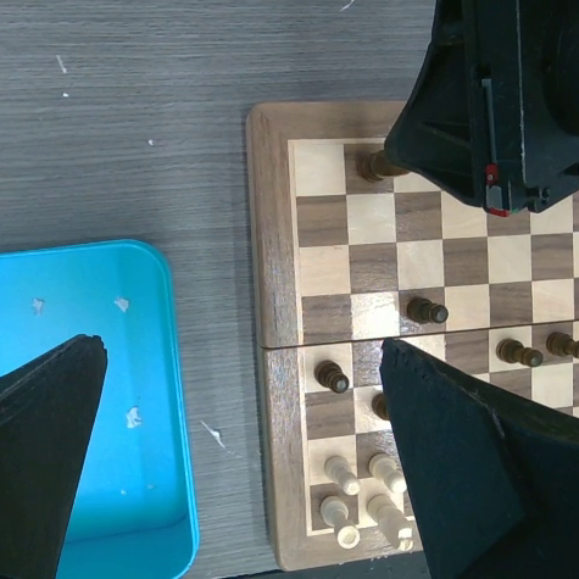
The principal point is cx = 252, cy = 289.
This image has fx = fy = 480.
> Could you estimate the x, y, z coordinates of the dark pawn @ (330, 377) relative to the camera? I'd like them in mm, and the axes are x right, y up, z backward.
(44, -50, -269)
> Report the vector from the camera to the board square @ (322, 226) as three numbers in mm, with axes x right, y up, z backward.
(41, 37, -282)
